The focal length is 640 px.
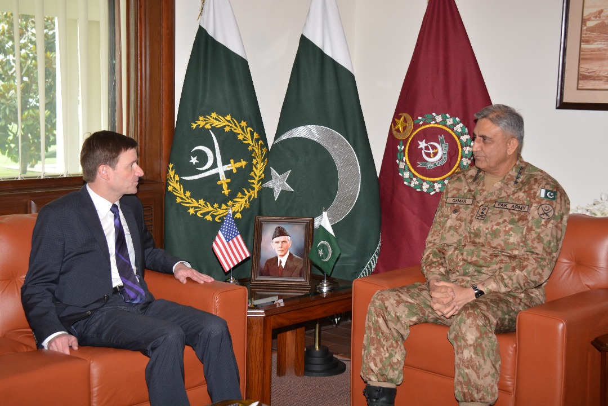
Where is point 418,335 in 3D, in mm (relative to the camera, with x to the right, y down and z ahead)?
(457, 530, 2553)

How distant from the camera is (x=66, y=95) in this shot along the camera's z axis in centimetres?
299

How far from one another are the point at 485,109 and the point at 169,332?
1.64 meters

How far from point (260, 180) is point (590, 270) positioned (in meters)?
1.68

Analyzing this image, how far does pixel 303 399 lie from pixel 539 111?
191 centimetres

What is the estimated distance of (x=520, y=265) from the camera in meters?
2.56

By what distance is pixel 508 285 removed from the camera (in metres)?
2.55

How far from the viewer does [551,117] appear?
3.31 m

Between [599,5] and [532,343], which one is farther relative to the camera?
[599,5]

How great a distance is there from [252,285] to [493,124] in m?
1.32

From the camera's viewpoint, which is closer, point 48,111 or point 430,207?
point 48,111

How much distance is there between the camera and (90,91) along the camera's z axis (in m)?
3.10

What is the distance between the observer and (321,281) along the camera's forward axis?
3.10 meters

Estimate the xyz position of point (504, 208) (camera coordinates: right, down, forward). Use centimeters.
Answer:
(85, 3, 270)

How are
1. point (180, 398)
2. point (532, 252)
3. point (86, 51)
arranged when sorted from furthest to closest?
point (86, 51), point (532, 252), point (180, 398)

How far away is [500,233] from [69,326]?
1739 mm

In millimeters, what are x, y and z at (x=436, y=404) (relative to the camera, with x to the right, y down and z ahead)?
(523, 792, 2512)

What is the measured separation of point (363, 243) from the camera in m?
3.48

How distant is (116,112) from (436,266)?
1742 mm

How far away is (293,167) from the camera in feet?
11.3

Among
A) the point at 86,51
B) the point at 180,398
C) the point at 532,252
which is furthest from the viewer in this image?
the point at 86,51

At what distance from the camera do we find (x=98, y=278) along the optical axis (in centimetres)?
233
